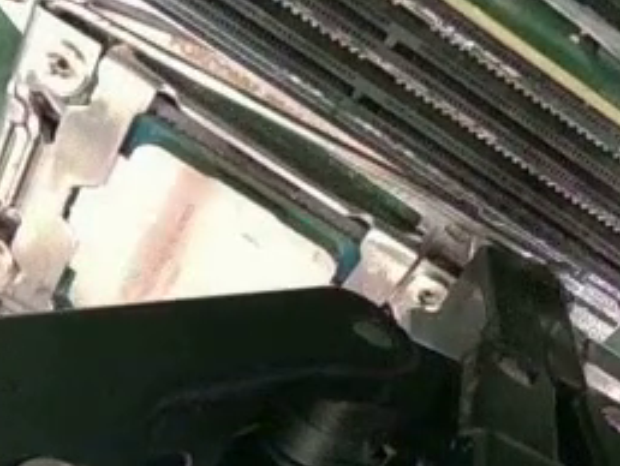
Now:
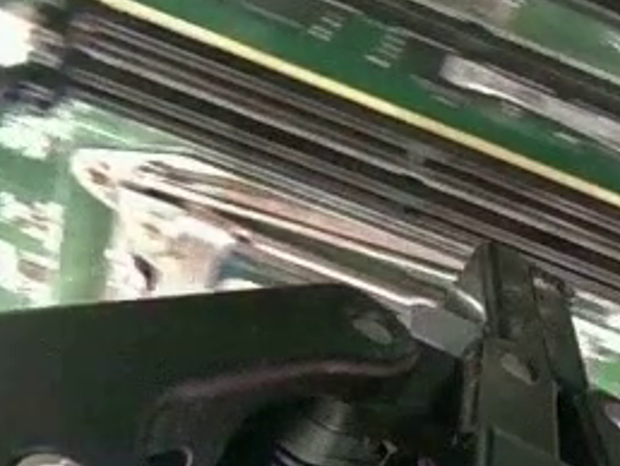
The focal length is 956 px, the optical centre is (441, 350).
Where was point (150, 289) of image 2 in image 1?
[47, 138]
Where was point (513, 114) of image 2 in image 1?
out of view
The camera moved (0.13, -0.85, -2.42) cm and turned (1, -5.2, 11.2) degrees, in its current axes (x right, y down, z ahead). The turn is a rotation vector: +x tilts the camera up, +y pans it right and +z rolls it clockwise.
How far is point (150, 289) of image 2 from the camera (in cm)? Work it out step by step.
In image 1: (47, 138)
Lens distortion: small
Corrected for the turn = (47, 138) rotated by (-1, 5.2, -11.2) degrees = (115, 231)
Disparity in y = 231 - 289 = -58 px
Pixels from centre = 231 - 350 = -119 px
Depth = (focal length * move down - pixels from centre * move ahead) / disparity = (956 * (-0.85) - (-119) * (-2.42)) / (-58) = (-812.6 - 287.98) / (-58) = -1100.58 / (-58) = 19.0 cm
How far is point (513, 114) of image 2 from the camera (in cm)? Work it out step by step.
In image 1: out of view, so can't triangulate
Depth by eye: about 13.9 cm
